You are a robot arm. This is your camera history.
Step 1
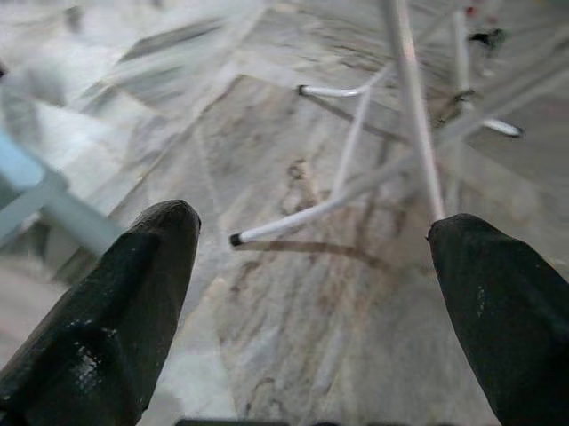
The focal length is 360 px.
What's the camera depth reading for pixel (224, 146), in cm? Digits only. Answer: 87
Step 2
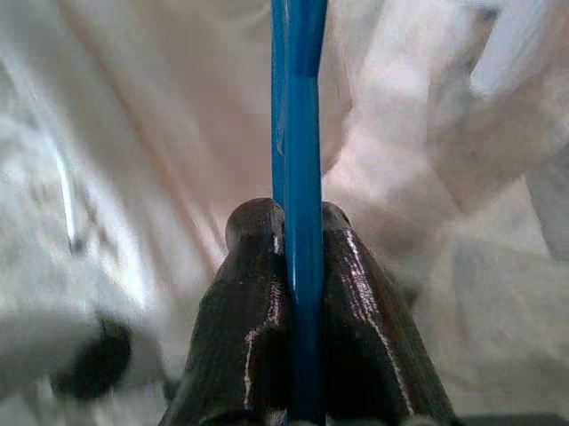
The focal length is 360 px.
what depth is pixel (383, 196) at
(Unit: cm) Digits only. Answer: 76
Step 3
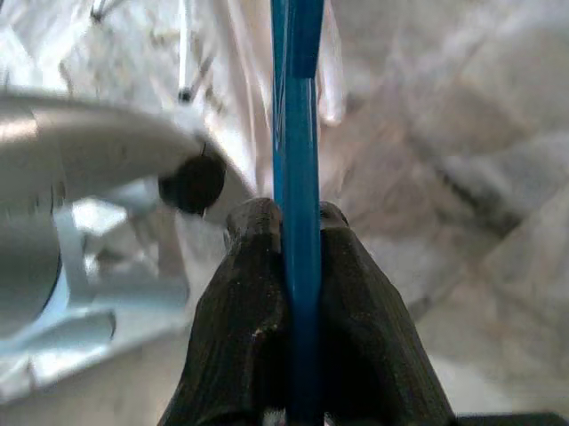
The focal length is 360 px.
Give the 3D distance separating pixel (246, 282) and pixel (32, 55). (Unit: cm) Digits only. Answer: 153
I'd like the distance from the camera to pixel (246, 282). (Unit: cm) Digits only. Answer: 6
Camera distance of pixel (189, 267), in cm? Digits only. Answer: 84
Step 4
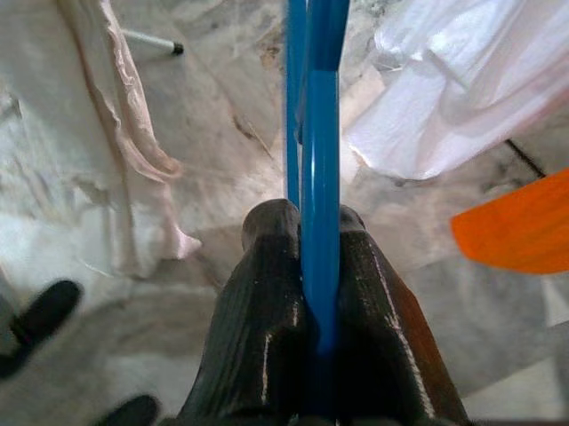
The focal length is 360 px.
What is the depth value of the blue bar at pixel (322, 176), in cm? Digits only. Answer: 6
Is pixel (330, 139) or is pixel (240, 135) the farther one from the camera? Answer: pixel (240, 135)
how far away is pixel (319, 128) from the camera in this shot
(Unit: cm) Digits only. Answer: 6
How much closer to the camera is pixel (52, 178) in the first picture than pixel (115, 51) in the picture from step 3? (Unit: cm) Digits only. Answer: 48
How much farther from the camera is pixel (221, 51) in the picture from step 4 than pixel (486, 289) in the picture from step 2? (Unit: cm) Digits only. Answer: 32
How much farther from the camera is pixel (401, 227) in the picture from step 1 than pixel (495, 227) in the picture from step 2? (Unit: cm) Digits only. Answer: 11
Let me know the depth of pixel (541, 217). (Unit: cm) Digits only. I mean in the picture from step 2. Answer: 67
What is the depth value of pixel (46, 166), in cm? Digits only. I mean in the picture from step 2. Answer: 100
